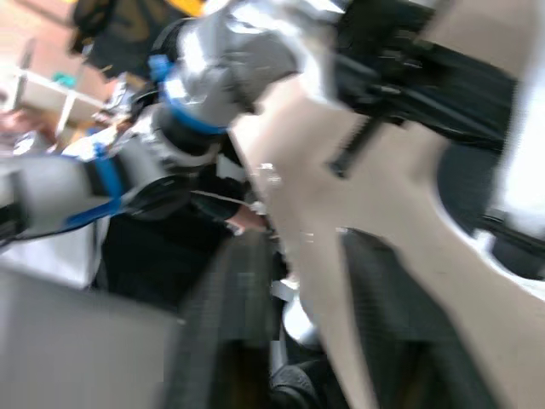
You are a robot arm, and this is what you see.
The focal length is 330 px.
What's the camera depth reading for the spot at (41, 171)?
0.250 meters
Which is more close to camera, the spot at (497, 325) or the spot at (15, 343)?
the spot at (497, 325)
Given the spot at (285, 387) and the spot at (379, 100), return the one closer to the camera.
the spot at (379, 100)
